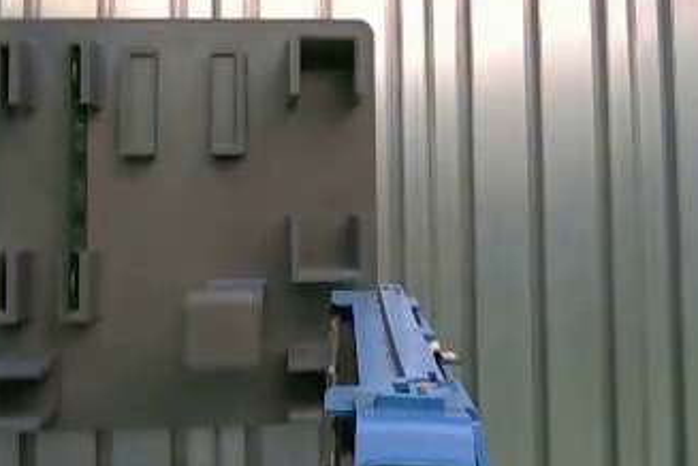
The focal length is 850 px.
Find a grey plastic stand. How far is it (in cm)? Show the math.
Location: (184, 165)
Edges: (180, 22), (180, 424)
Size in pixels = 424 - 22 = 402 px
Physical size ≈ 21.2 cm
Depth = focal length · physical size / size in pixels = 850 · 21.2 / 402 = 44.8 cm
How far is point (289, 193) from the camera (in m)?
0.452
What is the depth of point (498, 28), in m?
0.479
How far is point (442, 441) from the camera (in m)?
0.113
